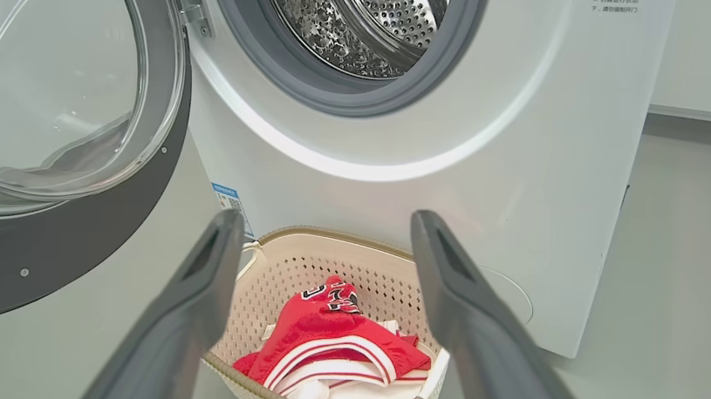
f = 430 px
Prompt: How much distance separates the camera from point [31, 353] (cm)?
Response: 65.2 cm.

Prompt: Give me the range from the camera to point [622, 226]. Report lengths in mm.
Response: 749 mm.

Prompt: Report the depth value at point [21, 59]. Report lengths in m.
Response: 0.297 m.

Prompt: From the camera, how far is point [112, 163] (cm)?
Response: 35.5 cm.

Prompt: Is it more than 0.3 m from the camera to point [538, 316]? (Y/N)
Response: Y.

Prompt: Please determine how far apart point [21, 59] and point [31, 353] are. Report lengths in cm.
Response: 57.8 cm.

